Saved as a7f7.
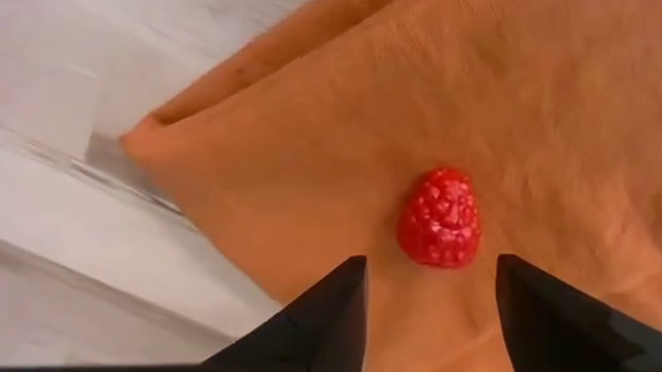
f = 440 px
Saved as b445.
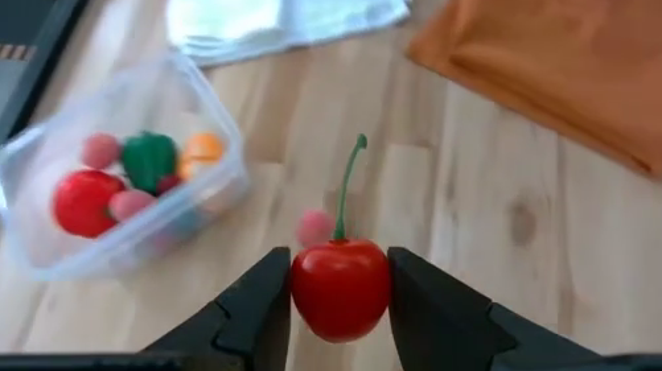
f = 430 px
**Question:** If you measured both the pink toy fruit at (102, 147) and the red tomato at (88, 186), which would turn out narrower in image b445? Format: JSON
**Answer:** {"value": "pink toy fruit"}

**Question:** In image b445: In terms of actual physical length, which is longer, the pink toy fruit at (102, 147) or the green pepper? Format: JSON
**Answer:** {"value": "green pepper"}

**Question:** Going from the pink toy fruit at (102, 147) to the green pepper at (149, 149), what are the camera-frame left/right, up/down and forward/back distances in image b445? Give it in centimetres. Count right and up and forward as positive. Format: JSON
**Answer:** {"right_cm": 3.3, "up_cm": -0.1, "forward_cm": 1.2}

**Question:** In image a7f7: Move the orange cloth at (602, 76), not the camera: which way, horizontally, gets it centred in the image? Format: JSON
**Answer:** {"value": "left"}

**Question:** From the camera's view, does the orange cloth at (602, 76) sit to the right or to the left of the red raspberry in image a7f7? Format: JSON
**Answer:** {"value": "right"}

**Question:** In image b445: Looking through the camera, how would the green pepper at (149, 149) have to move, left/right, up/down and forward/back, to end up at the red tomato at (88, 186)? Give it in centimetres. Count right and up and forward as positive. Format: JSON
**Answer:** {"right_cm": -4.4, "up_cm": -3.1, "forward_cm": -1.5}

